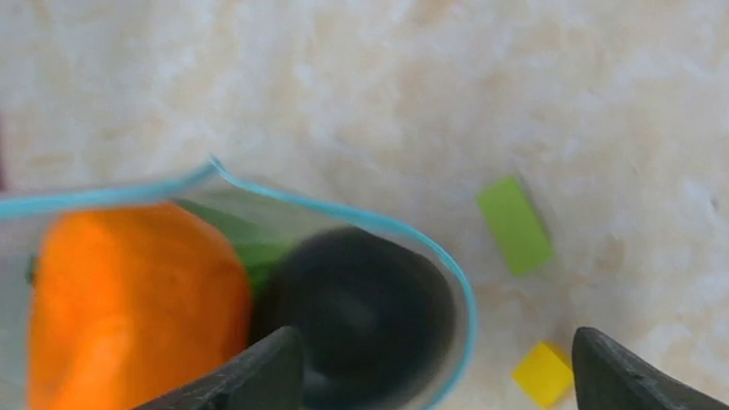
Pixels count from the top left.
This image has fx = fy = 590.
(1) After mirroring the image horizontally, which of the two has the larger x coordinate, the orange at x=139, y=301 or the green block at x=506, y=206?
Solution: The orange
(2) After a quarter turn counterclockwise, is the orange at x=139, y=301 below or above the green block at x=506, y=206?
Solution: Below
